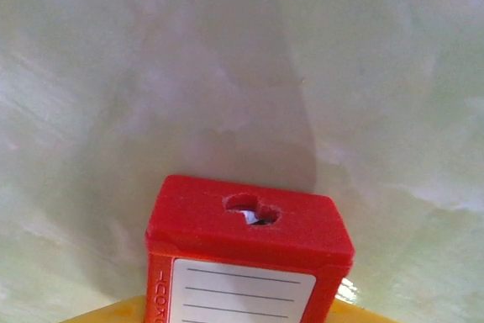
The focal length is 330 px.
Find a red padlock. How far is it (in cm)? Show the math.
Pixel: (250, 262)
Endpoints: (148, 271), (334, 297)
Span in the image = sqrt((334 - 148)**2 + (297 - 271)**2) = 188 px
Real span ~ 3.7 cm
Distance from the camera = focal length * real span / span in the image = 330 * 3.7 / 188 = 6.5 cm
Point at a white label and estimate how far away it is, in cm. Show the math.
Pixel: (234, 314)
Endpoints: (171, 307), (299, 322)
Span in the image = sqrt((299 - 171)**2 + (322 - 307)**2) = 129 px
Real span ~ 2.7 cm
Distance from the camera = focal length * real span / span in the image = 330 * 2.7 / 129 = 6.9 cm
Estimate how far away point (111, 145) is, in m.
0.072
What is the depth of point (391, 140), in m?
0.070
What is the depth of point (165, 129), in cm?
7.0
